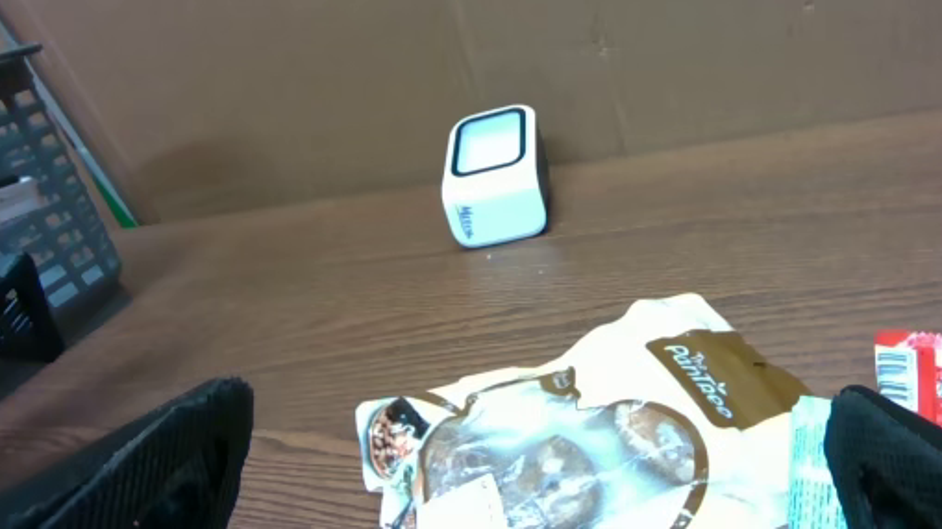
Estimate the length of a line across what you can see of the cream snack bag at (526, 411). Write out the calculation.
Actual span: about 22.5 cm
Opposite edges: (356, 411), (787, 411)
Span in the image = 787 - 356 = 431 px
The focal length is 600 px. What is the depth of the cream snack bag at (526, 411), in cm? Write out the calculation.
Distance from the camera = focal length * actual span / span in the image = 600 * 22.5 / 431 = 31.3 cm
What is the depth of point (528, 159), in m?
0.533
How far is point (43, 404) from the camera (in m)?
0.521
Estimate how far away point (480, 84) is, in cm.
66.2
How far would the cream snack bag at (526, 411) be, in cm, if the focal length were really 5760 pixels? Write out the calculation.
Distance from the camera = focal length * actual span / span in the image = 5760 * 22.5 / 431 = 300.7 cm
